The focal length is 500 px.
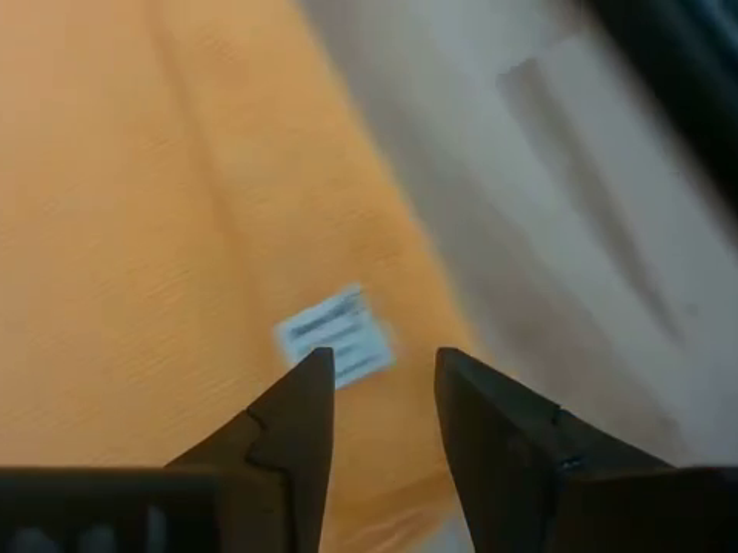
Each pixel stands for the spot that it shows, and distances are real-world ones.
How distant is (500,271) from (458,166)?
0.035 m

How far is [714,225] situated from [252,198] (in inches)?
5.97

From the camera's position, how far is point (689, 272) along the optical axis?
0.548ft

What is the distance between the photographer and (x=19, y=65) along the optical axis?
0.133 meters

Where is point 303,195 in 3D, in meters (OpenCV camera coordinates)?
(-0.018, -0.022, 0.138)

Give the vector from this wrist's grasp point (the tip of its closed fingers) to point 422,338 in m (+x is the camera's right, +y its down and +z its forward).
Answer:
(0.011, -0.002, 0.028)

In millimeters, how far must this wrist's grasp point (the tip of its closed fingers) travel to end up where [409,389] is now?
28

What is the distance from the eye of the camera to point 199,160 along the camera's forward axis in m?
0.136

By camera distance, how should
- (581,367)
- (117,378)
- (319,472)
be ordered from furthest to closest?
(581,367)
(117,378)
(319,472)

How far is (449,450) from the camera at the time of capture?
0.311 feet

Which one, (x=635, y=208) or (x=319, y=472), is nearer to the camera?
(x=319, y=472)

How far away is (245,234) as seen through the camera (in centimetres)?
13.3

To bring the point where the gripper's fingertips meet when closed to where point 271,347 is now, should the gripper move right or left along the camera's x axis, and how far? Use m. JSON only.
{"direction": "left", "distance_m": 0.029}

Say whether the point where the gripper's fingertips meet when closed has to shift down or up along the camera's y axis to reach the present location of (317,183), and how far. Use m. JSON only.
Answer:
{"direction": "up", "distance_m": 0.045}

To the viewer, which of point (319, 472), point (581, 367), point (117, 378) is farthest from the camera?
point (581, 367)

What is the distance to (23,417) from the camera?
0.117 metres

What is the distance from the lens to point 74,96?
135 mm

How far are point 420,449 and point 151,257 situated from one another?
0.087m

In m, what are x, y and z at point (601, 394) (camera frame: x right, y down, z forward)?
(0.069, 0.035, 0.152)

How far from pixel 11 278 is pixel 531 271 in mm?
145

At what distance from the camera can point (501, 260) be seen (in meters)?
0.153

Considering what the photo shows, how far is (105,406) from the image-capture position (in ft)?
0.396

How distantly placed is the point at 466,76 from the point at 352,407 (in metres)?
0.111

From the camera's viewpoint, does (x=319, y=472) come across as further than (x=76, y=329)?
No

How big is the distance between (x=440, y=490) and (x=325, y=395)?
0.065 metres

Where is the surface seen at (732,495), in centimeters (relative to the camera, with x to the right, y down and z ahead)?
(2.6, 1.6, 3.7)

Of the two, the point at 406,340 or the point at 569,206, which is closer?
the point at 406,340
